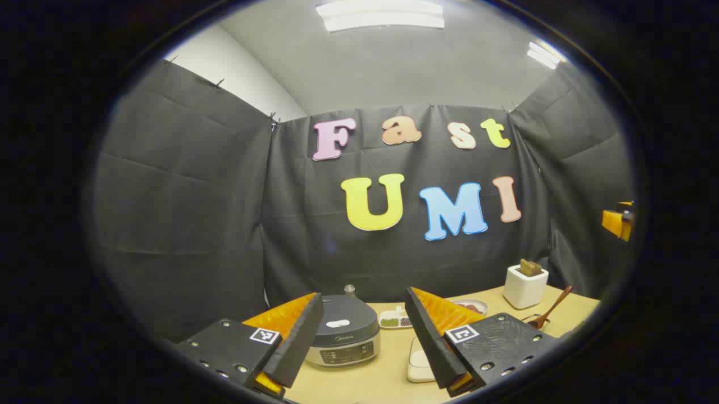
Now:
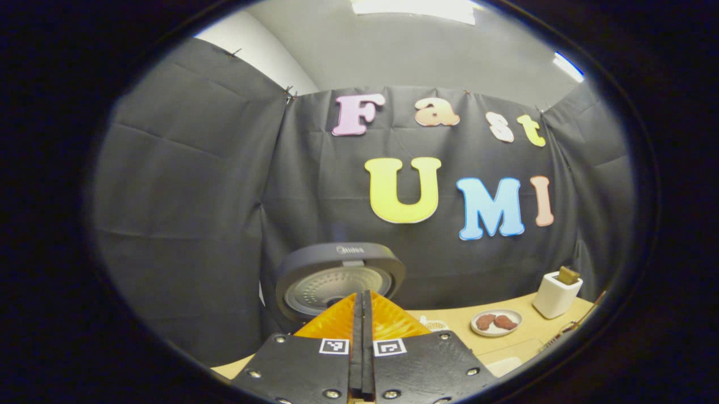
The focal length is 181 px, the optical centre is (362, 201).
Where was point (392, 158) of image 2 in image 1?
[362, 177]
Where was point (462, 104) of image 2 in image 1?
[425, 118]
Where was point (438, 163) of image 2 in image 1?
[401, 178]
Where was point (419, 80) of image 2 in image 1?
[394, 92]
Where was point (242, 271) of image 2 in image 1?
[250, 278]
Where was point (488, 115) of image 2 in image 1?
[450, 125]
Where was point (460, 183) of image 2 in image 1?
[422, 192]
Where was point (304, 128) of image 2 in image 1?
[289, 154]
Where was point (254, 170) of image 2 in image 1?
[251, 194]
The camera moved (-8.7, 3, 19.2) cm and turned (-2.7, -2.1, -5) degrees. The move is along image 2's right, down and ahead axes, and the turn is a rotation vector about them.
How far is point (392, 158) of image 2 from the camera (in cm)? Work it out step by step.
In image 1: (362, 177)
Lens distortion: too large to triangulate
Depth by eye ≈ 85.1 cm
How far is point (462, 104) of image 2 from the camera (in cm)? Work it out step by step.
In image 1: (425, 118)
Lens distortion: too large to triangulate
Depth by eye ≈ 87.1 cm
